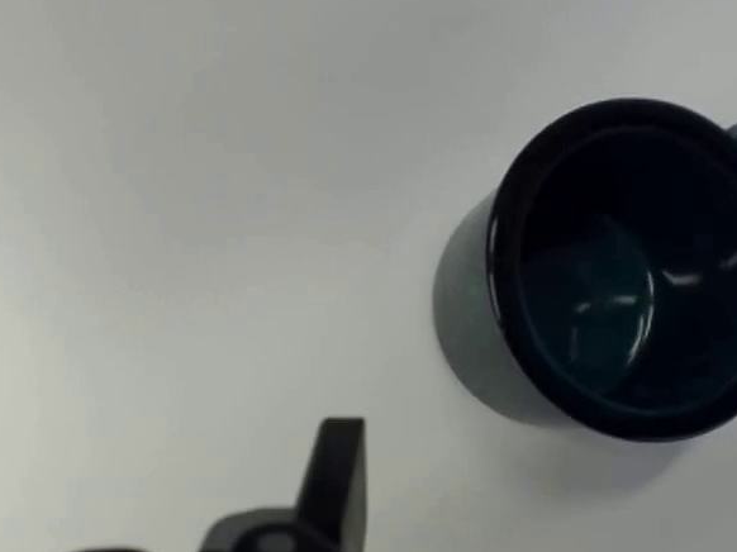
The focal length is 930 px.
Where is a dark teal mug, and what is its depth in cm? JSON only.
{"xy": [617, 274], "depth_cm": 35.3}
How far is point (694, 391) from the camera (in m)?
0.296
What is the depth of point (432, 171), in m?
0.365
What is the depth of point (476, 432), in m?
0.360
